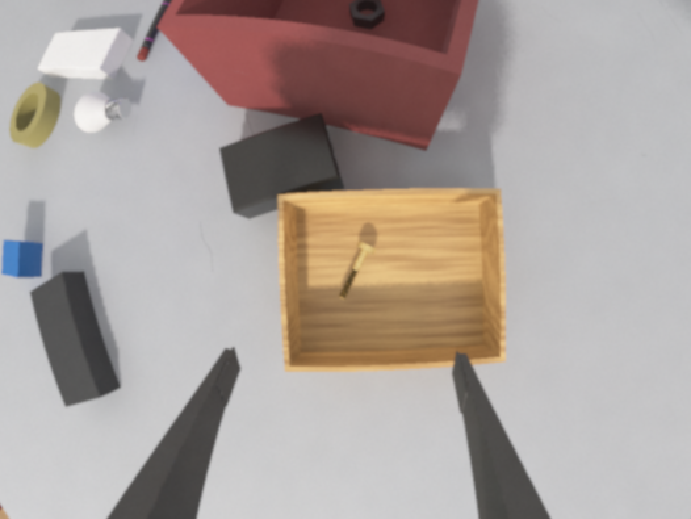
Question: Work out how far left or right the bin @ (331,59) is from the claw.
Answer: Around 0.2 in left.

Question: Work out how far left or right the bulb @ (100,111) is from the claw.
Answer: Around 6.4 in left.

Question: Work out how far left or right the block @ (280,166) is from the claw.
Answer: Around 1.3 in left.

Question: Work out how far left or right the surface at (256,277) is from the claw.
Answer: Around 2.1 in left.

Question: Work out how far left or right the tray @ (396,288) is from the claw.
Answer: Around 0.9 in right.

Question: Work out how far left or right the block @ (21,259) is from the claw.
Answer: Around 9.2 in left.

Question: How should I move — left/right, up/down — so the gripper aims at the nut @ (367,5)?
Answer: It needs 0.3 in right and 5.5 in up.

